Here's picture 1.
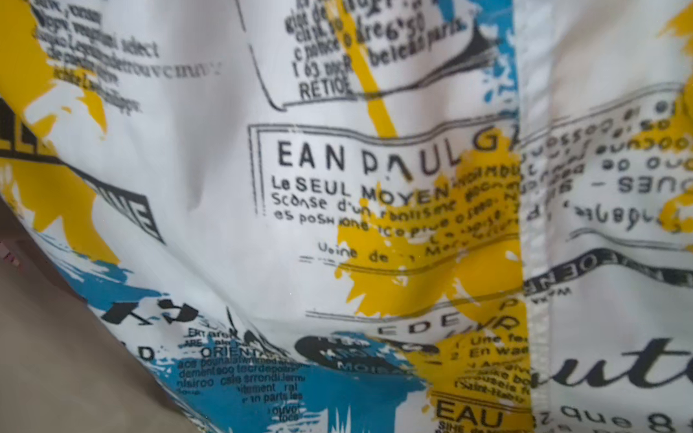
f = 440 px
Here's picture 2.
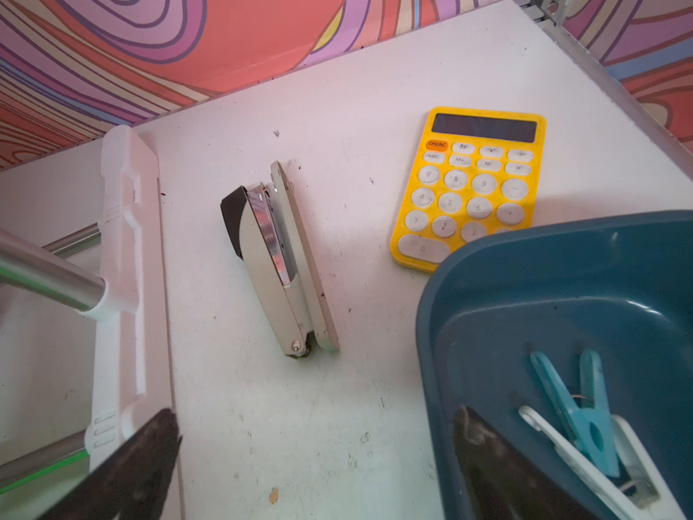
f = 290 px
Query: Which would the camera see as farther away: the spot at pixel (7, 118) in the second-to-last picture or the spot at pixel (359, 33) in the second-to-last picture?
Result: The spot at pixel (7, 118) in the second-to-last picture.
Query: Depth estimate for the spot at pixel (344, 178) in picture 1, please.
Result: 11.4 cm.
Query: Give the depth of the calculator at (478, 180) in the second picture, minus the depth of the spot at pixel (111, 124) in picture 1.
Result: 11.5 cm.
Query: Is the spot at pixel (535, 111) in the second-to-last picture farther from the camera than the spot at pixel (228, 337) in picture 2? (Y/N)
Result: N.
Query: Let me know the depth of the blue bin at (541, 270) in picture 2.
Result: 17.9 cm.
